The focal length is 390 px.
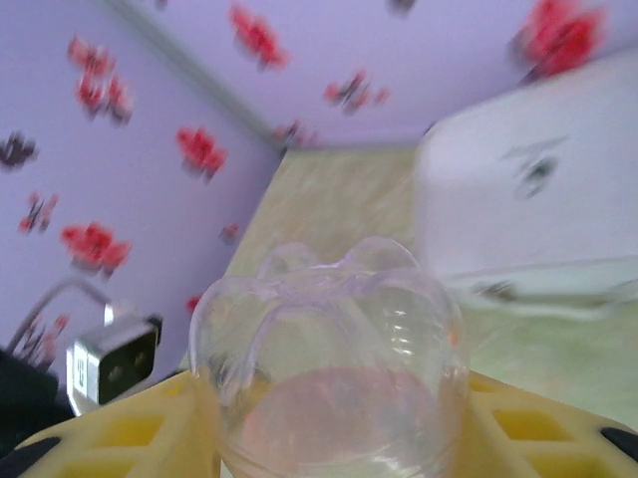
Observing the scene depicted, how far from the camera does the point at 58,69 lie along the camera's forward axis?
2.048 ft

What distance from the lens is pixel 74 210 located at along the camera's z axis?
0.666 metres

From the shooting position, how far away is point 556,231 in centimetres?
34.1

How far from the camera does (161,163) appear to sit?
755 millimetres

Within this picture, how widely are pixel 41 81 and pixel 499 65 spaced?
0.679 meters

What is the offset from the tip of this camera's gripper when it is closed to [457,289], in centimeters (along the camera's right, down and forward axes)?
(13.5, 1.4, 29.9)

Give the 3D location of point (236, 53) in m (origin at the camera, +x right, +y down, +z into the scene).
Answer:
(-0.148, -0.324, 0.671)

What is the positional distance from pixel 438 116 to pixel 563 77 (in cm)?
20.1

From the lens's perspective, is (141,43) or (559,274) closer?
(559,274)

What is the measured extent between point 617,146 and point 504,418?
1.230 ft

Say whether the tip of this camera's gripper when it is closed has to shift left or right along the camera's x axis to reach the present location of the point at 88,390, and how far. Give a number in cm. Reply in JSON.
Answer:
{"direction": "left", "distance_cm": 14.1}

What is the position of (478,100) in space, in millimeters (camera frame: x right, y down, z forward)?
(213, -190, 523)

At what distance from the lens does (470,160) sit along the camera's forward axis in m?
0.431

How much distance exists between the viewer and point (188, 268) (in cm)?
82.2

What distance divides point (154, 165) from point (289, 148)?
0.970 ft

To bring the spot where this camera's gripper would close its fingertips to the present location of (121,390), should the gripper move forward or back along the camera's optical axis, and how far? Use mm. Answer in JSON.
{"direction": "forward", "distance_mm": 150}

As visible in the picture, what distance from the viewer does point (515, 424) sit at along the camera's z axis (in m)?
0.065

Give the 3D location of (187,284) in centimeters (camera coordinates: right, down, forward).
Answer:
(-28.5, 9.5, 82.5)

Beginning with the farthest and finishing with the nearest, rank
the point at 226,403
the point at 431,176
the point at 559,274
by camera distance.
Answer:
1. the point at 431,176
2. the point at 559,274
3. the point at 226,403

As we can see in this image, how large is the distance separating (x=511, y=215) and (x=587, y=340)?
0.138 m

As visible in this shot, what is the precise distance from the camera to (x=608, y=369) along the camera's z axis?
13.66 inches

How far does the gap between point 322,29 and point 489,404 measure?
564 millimetres

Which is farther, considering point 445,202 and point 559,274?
point 445,202

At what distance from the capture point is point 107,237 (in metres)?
0.707

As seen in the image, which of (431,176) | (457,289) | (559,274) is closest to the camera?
(559,274)

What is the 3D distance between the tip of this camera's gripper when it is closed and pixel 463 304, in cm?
38.9

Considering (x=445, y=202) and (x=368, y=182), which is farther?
(x=368, y=182)
